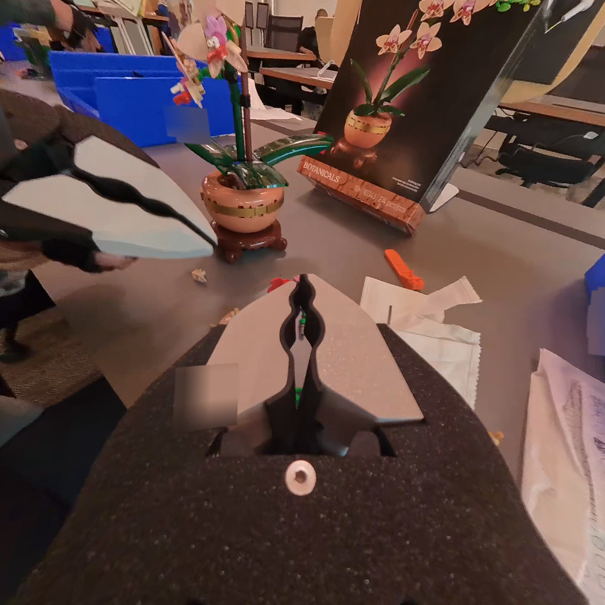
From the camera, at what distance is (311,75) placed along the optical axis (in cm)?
187.0

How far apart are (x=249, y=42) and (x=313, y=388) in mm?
6597

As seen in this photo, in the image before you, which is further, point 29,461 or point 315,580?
point 29,461

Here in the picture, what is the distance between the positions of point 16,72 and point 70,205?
3.866 feet

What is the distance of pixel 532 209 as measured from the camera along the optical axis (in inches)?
18.13

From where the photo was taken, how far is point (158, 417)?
6.4cm

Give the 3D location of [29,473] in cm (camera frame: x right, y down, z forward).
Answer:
(-24.6, 15.4, 22.8)

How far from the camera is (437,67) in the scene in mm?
271

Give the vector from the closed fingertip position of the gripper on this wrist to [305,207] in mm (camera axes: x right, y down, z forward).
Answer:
(5, -132, 238)

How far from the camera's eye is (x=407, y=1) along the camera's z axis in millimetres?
283

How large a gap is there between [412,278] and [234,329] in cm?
23.2

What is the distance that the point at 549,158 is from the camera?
1.524 meters

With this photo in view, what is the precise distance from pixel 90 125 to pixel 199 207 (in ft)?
0.654

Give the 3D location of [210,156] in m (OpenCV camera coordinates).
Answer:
(-0.082, -0.130, 0.225)

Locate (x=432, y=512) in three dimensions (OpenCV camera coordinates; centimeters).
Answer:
(2.3, 3.7, 4.5)

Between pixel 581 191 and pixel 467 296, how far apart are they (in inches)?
141.45

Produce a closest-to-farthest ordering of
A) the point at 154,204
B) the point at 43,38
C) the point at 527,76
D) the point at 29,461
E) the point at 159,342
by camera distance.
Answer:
the point at 154,204
the point at 159,342
the point at 29,461
the point at 527,76
the point at 43,38

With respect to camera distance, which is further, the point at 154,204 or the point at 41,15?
the point at 41,15

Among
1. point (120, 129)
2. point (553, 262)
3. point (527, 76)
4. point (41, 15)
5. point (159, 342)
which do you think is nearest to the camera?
point (159, 342)

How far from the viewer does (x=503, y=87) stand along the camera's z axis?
0.273m

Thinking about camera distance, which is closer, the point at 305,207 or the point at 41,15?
the point at 305,207

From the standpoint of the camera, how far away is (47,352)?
917 mm

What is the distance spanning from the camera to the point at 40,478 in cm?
22.8

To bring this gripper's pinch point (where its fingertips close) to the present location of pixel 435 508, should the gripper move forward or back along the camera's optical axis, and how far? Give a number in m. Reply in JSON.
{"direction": "back", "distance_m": 0.098}

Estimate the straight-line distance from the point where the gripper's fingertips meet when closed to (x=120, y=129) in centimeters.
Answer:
51.4

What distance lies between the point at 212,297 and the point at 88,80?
62.1 cm

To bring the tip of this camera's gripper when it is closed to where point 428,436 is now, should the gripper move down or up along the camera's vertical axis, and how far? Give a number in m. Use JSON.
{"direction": "down", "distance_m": 0.042}
